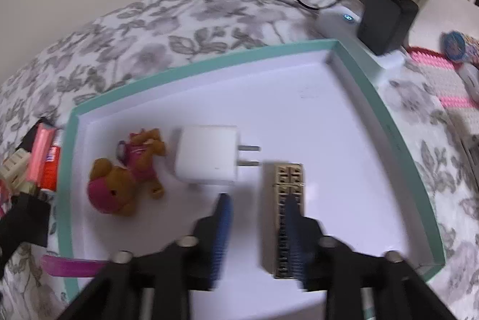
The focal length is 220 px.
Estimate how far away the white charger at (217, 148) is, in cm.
15.9
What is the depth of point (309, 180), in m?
0.17
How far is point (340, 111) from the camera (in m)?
0.20
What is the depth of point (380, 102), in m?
0.17
